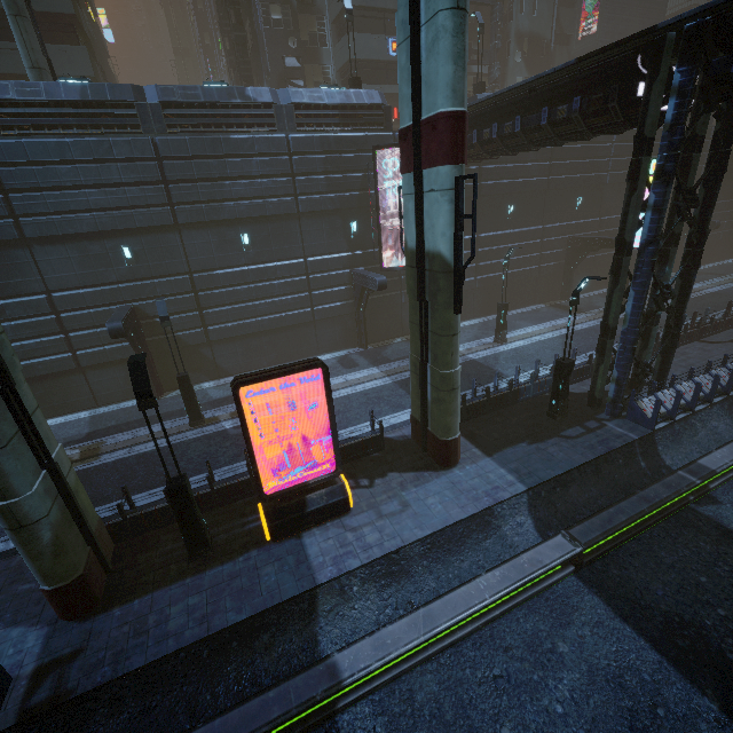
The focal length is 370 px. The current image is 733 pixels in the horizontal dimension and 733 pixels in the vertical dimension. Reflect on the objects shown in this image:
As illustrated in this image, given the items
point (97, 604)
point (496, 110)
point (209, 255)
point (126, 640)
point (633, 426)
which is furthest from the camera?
point (209, 255)

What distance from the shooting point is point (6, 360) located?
25.3 feet

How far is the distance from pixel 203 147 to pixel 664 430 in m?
22.7

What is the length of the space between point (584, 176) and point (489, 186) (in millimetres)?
8721

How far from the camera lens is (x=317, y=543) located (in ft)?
33.2

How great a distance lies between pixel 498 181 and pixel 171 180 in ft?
63.5

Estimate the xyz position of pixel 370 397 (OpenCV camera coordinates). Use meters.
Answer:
(0.19, 1.50, 17.48)

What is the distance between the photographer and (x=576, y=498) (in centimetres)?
1173

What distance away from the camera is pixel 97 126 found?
15.8m

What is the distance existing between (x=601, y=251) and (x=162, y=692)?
119 feet

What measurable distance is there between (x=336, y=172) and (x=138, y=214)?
9.96 m

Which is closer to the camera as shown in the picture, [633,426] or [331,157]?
[633,426]

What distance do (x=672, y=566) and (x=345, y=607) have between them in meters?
8.79

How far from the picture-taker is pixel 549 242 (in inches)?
1081

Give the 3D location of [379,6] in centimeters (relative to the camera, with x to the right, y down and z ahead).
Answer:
(94, -2574, 2619)

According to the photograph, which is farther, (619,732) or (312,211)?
(312,211)

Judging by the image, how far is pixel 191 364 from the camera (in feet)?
66.3

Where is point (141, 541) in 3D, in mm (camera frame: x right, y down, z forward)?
(-6587, 5112, 10727)

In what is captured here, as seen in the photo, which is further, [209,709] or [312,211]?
[312,211]

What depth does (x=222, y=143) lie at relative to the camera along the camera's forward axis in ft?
56.5

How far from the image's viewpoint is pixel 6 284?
15953 millimetres

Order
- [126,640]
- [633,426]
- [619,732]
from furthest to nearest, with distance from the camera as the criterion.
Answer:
[633,426] → [126,640] → [619,732]

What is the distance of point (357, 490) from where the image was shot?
39.0 ft
